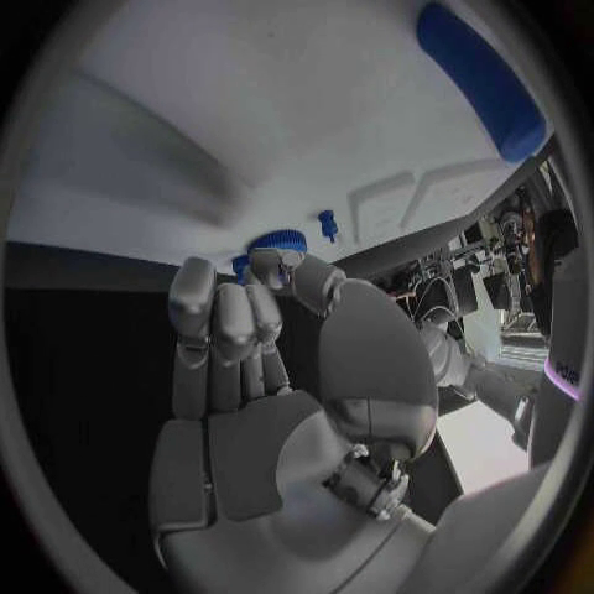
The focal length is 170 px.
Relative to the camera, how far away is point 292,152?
2.75 inches

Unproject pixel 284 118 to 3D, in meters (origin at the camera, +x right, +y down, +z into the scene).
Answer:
(-0.003, -0.056, 0.052)

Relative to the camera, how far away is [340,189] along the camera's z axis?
4.30 inches

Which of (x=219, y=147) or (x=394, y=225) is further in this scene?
(x=394, y=225)

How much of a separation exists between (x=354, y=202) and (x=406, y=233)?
166mm

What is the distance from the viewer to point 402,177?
100mm

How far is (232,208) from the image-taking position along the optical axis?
10.0 centimetres

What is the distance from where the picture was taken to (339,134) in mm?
64

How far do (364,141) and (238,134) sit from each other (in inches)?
2.50

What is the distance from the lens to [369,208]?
12.6 centimetres

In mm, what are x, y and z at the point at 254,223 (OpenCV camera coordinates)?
(-29, -46, 124)

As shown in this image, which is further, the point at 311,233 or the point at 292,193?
the point at 311,233

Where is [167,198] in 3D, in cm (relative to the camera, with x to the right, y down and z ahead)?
(-6.8, -4.4, 7.1)

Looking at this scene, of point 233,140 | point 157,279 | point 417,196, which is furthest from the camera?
point 157,279

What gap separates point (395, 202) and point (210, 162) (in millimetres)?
143

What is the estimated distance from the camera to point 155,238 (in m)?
0.094

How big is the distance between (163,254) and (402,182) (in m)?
0.198

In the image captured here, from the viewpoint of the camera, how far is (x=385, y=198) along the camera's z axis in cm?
11.3

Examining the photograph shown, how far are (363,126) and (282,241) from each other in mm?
95

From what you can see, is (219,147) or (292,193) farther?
(292,193)

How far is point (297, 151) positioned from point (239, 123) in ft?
0.104

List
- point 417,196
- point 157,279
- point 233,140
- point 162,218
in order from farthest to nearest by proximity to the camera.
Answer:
point 157,279 → point 417,196 → point 162,218 → point 233,140

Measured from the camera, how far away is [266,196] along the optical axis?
0.099 meters
